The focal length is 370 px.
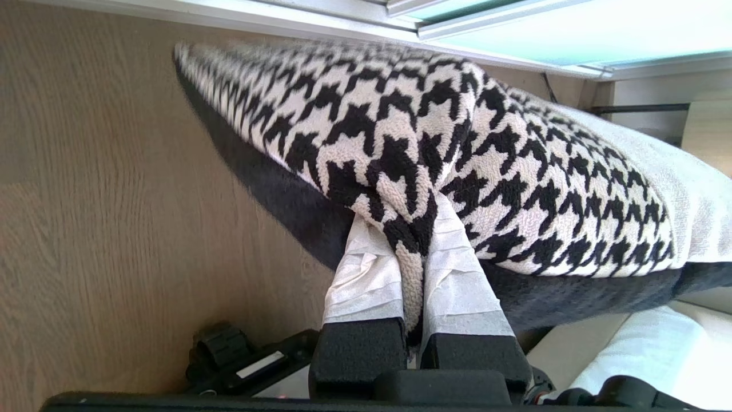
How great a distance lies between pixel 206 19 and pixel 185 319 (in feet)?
1.639

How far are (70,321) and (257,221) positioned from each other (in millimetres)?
325

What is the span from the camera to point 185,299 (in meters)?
0.652

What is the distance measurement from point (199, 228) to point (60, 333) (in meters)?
0.240

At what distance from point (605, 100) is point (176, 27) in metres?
1.893

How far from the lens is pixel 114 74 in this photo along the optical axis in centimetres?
55.1

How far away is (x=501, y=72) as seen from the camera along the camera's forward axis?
46.38 inches

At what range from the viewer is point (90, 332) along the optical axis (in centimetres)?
55.6

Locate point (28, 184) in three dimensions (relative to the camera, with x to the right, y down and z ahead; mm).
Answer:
(-451, -37, 495)

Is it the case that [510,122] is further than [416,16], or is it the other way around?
[416,16]

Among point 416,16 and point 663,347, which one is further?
point 663,347

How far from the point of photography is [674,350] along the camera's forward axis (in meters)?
1.408

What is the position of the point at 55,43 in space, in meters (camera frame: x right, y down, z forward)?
(-0.421, -0.229, 0.502)

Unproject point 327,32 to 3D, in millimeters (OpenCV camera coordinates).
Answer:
(-74, -356, 733)

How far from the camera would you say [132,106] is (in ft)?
1.875

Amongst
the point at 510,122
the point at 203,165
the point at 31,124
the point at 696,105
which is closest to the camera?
the point at 510,122

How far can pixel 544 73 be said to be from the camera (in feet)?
4.548

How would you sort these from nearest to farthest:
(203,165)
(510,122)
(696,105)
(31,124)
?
(510,122), (31,124), (203,165), (696,105)

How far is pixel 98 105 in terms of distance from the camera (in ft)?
1.776

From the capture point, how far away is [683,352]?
1.400m

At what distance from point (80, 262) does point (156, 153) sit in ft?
0.647

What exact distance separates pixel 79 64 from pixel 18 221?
23.0 centimetres

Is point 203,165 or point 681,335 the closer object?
point 203,165
